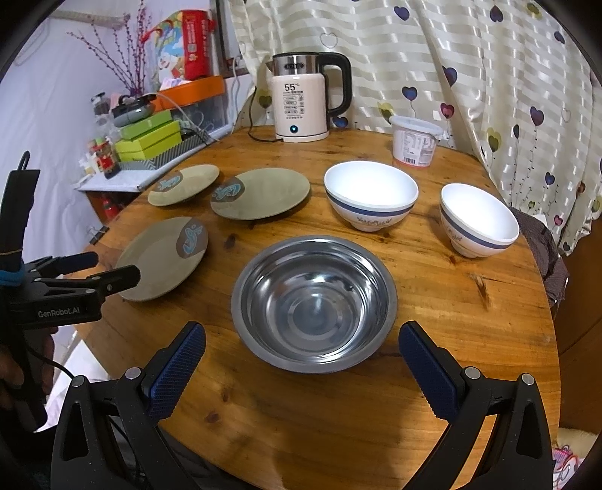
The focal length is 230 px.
<question>How far does the surface at (242, 370) lie from the point of view of this shot, in meters? Leave out the unit.</question>
<answer>0.170</answer>
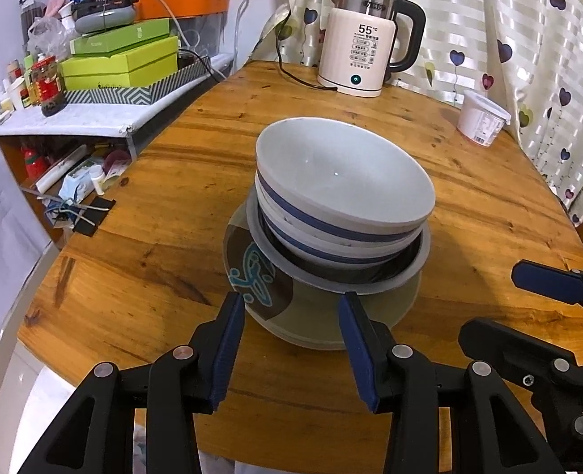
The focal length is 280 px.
<question>How far does the surface at (493, 195) lie from the point of view of this shot, in meters? Leave out the unit.</question>
<answer>0.337</answer>
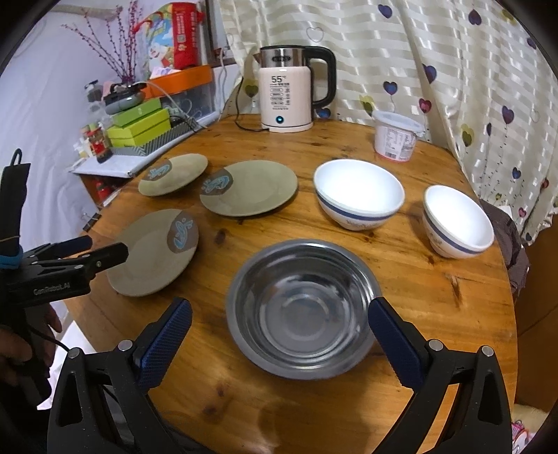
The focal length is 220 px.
<question>How far does the surface at (363, 129) lie from the point of view of this shot, in meters? Leave out the unit.</question>
<answer>0.530</answer>
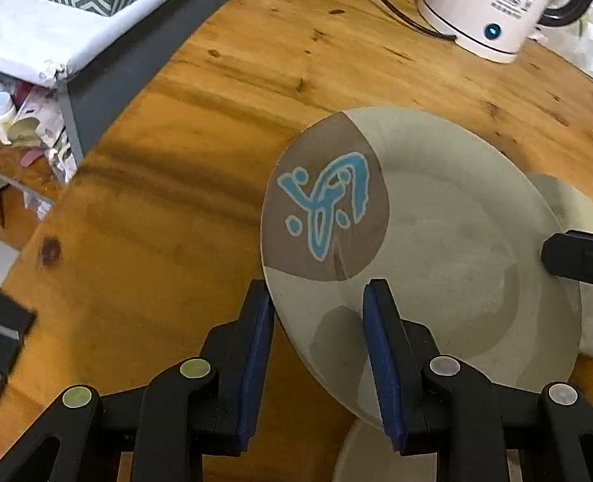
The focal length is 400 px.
<question>How far does the surface at (487, 115) lie from the point of view of this shot, in meters? Leave out the unit.</question>
<answer>0.317</answer>
